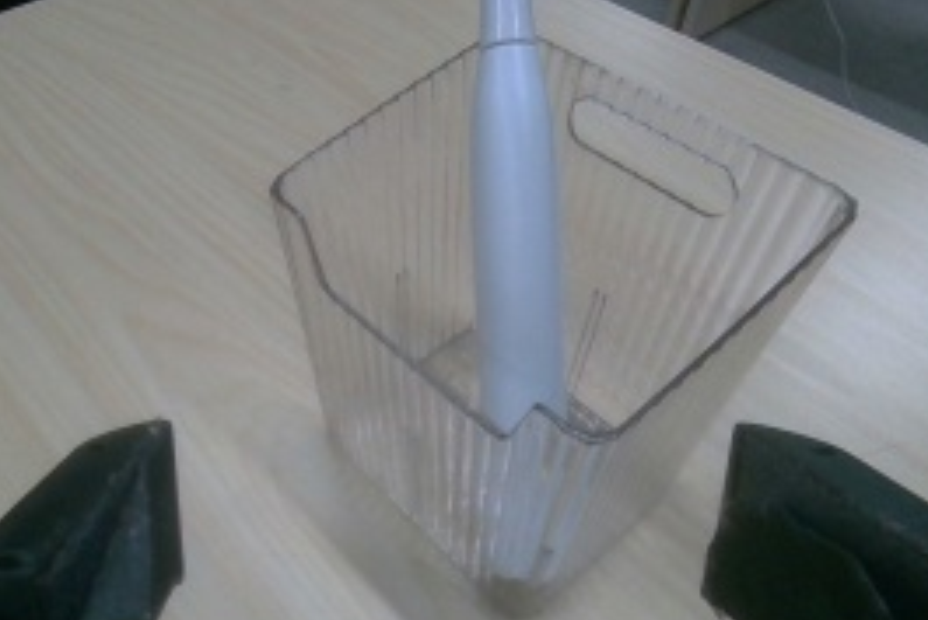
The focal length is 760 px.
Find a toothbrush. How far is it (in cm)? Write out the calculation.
Pixel: (516, 180)
Edges: (474, 214), (555, 210)
Size in the image = sqrt((555 - 474)**2 + (214 - 210)**2) = 81 px
Real size ~ 2.2 cm
Distance from the camera = focal length * real size / size in the image = 760 * 2.2 / 81 = 20.6 cm
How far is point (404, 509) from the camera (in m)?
0.253
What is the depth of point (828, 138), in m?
0.377
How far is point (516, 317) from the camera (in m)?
0.209
